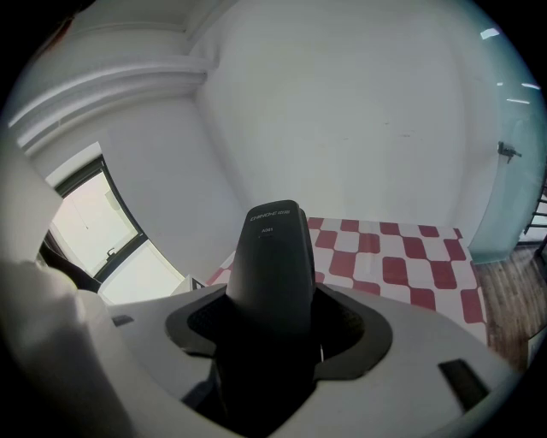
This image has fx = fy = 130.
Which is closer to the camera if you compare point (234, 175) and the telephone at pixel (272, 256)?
The telephone at pixel (272, 256) is closer to the camera.
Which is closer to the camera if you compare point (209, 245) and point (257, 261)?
Point (257, 261) is closer to the camera.
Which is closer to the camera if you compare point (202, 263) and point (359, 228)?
Point (359, 228) is closer to the camera.
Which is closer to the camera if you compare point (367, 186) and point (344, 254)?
Point (344, 254) is closer to the camera.
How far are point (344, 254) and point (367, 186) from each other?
Just about 28.5 in.
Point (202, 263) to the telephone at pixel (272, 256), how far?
About 58.5 in.
